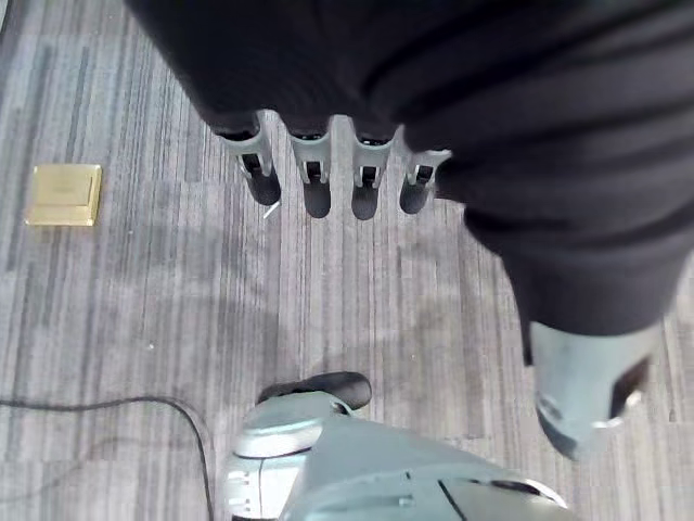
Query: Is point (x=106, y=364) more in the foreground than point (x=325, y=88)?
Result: no
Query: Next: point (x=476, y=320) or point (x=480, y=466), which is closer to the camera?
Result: point (x=480, y=466)
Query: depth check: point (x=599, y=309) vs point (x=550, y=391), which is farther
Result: point (x=550, y=391)
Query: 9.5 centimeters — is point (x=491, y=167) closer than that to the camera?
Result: yes
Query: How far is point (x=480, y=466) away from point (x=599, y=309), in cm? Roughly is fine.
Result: 16 centimeters
